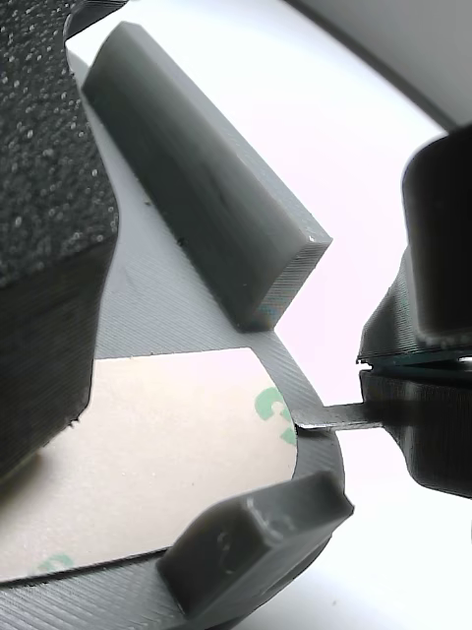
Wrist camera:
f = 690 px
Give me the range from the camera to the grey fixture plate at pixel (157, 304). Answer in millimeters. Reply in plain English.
About 113 mm.

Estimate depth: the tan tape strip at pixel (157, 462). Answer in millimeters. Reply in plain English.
That's 88 mm.

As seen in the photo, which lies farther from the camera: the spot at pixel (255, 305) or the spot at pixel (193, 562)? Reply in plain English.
That's the spot at pixel (255, 305).

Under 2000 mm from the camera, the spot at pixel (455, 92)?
yes

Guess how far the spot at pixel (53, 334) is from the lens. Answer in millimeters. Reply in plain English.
Approximately 60 mm.

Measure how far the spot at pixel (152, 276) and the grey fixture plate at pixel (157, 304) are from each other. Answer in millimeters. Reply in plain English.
Around 8 mm.

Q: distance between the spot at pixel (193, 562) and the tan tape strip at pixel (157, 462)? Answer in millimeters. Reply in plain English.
About 22 mm.

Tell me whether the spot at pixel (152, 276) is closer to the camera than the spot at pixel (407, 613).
yes

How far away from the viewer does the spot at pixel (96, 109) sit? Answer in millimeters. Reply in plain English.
Around 157 mm.

